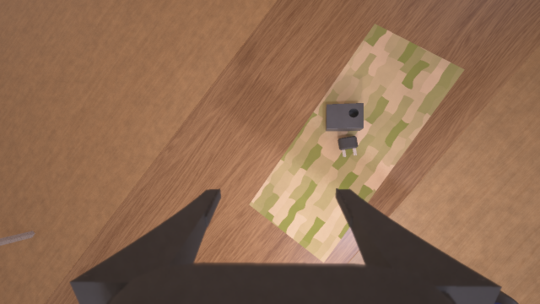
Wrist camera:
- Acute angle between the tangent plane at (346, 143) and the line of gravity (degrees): 88°
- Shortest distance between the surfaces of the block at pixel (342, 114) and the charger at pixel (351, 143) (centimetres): 1.3 centimetres
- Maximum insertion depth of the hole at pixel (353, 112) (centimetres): 3.0 centimetres
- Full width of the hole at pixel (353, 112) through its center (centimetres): 1.9 centimetres
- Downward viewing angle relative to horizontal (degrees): 79°
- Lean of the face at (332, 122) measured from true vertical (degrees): 90°
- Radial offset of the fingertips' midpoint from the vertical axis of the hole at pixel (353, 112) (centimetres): 16.4 centimetres
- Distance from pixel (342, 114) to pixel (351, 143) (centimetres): 6.4 centimetres
